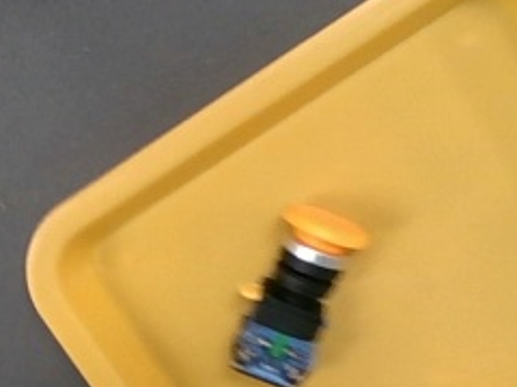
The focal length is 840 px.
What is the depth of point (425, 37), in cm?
37.0
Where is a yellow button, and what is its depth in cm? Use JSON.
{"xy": [317, 226], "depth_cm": 36.0}
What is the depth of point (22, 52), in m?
0.385
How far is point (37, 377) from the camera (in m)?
0.419
